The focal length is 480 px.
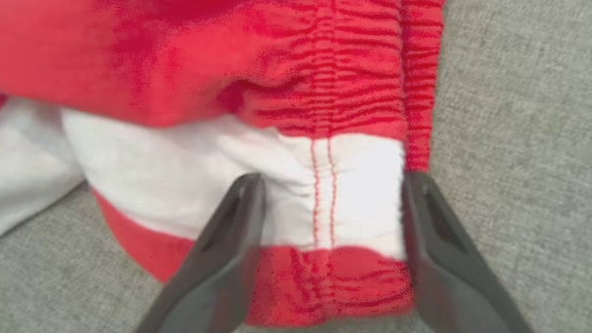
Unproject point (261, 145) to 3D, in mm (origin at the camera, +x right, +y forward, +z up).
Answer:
(-7, 101, 4)

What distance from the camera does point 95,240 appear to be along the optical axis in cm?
12.6

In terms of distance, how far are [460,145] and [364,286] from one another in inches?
1.59

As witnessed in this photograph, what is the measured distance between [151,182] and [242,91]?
0.03m

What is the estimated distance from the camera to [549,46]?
0.376 feet

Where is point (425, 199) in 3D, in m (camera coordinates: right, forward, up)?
(0.024, 0.089, -0.006)

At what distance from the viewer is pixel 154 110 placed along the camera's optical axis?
10.1cm

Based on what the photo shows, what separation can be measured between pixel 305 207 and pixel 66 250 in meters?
0.07

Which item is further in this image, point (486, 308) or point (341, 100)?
point (341, 100)

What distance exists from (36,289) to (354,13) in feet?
0.34

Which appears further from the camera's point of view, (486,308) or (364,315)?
(364,315)

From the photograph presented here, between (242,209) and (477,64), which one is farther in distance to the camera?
(477,64)

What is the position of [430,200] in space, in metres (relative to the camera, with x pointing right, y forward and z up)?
(0.026, 0.090, -0.006)

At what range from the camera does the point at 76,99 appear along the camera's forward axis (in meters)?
0.10

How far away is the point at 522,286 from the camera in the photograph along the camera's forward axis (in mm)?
95

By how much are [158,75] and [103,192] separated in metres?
0.03

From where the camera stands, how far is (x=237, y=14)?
3.78 inches

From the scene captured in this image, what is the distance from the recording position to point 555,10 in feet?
0.39

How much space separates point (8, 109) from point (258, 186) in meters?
0.08

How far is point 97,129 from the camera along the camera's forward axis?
105 mm

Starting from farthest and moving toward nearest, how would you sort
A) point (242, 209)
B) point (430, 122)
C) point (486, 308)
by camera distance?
1. point (430, 122)
2. point (242, 209)
3. point (486, 308)

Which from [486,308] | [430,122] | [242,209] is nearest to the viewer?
[486,308]

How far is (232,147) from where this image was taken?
0.10m
